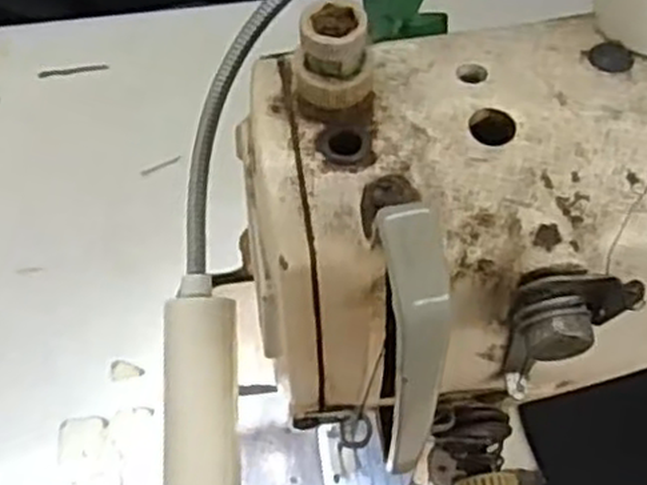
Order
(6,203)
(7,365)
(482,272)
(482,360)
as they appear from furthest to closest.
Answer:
1. (6,203)
2. (7,365)
3. (482,360)
4. (482,272)

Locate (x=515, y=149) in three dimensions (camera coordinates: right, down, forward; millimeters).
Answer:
(46, -22, 206)

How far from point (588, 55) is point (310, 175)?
0.08m

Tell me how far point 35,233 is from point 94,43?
0.13m

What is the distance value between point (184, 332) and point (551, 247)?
0.13 meters

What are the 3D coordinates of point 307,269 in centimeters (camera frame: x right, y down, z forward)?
(-0.4, 0.6, 19.8)

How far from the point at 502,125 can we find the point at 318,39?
0.05 meters

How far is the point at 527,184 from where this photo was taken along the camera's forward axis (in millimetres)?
202

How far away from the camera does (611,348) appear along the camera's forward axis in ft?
0.78

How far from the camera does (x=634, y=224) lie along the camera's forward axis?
0.20m

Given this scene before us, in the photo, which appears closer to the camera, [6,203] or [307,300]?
[307,300]

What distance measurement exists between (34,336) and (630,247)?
0.31 metres

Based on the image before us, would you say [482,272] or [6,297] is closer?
[482,272]

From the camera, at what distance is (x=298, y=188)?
20.1 cm

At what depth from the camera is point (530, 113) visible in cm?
21.1

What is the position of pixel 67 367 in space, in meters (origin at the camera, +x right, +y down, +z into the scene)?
(-0.123, 0.060, 0.417)

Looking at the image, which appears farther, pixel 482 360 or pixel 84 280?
pixel 84 280

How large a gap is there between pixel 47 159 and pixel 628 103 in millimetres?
358

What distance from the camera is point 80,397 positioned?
16.12 inches

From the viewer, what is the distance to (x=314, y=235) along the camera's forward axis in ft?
0.65

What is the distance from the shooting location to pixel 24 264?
45.0 cm

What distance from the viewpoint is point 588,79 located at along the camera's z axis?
0.22m

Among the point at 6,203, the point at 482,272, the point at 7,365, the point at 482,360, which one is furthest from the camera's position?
the point at 6,203
